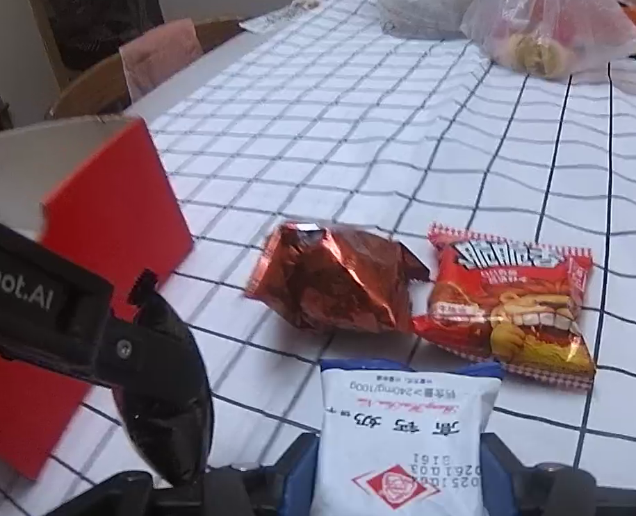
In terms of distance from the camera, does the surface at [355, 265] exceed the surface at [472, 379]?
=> Yes.
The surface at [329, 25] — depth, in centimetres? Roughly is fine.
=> 77
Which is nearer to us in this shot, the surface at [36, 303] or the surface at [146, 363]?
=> surface at [36, 303]
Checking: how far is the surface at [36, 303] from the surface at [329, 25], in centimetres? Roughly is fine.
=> 79
